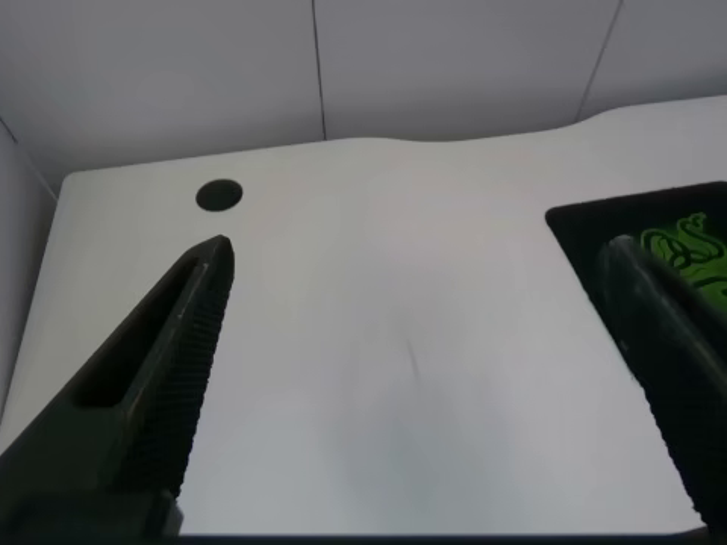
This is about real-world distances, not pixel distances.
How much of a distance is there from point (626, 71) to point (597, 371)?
1.633ft

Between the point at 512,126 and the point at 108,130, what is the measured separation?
23.00 inches

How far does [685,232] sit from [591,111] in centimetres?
27.4

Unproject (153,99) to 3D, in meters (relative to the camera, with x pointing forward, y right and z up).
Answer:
(0.636, -0.271, 0.224)

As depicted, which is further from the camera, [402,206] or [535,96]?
[535,96]

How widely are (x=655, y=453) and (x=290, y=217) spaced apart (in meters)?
0.455

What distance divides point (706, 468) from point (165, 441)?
92 millimetres

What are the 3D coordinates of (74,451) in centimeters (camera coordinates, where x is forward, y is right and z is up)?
(6.8, -4.0, -2.5)

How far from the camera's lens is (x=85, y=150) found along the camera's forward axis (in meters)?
0.672

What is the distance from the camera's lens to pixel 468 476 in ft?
1.378

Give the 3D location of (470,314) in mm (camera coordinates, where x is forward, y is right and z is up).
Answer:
(518, 114, -44)

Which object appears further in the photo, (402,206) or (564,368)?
(402,206)

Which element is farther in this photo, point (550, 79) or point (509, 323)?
point (550, 79)

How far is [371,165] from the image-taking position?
658 millimetres

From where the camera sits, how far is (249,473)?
42.3 centimetres

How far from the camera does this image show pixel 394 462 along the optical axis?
0.427 m

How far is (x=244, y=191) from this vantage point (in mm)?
628

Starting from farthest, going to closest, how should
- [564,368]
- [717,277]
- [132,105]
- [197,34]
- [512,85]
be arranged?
[512,85]
[132,105]
[197,34]
[717,277]
[564,368]

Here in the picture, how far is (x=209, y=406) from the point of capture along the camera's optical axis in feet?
1.508

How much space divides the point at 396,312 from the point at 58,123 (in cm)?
50.3

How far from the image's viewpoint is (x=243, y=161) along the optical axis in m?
0.662

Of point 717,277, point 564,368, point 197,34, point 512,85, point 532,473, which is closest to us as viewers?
point 532,473

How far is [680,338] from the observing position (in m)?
0.087
